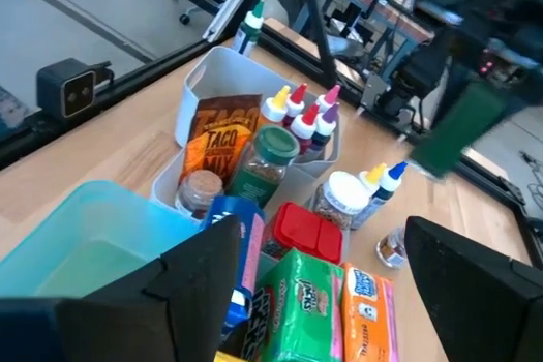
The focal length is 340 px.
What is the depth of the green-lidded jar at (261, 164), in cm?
33.2
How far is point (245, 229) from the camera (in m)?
0.203
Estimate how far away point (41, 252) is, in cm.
22.7
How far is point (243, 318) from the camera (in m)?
0.174
